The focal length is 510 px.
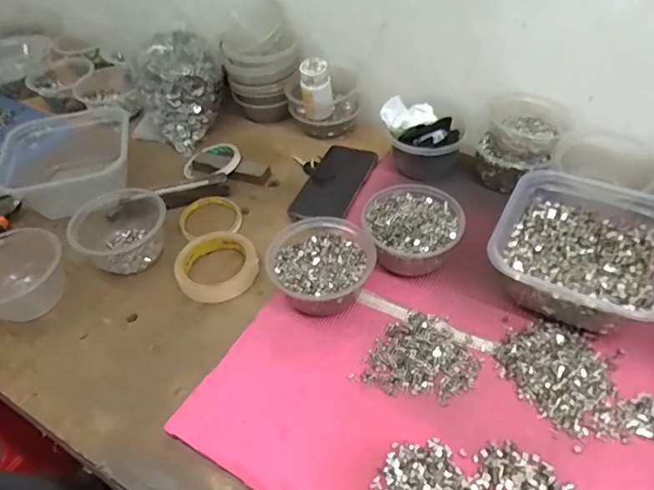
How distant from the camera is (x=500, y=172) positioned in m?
0.66

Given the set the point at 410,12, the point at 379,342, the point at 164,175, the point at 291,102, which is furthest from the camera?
the point at 164,175

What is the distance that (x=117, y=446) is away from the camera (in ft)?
1.59

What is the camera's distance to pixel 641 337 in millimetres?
511

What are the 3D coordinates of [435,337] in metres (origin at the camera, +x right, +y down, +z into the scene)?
(0.112, 0.095, 0.526)

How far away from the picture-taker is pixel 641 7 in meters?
0.56

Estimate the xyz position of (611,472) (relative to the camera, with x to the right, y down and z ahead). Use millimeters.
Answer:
(241, 192, 431)

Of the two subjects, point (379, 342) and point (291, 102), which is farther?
point (291, 102)

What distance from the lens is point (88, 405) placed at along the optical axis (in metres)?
0.50

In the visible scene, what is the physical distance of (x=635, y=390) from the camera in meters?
0.48

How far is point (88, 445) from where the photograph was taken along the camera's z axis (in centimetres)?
48.6

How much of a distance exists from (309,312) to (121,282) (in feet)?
0.85

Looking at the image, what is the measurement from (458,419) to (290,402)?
0.521 ft

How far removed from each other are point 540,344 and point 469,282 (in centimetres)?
12.5

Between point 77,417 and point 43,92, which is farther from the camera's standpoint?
point 43,92

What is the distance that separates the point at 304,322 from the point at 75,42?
2.633ft

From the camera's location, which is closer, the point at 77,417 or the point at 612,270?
the point at 77,417

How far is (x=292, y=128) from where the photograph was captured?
82.1cm

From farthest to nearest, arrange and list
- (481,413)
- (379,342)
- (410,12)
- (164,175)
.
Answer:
1. (164,175)
2. (410,12)
3. (379,342)
4. (481,413)

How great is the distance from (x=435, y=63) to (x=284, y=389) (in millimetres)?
494

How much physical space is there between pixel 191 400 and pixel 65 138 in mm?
516

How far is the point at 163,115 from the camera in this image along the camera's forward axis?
78.4 centimetres

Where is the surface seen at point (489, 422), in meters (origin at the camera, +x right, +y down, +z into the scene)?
(0.149, 0.163, 0.468)
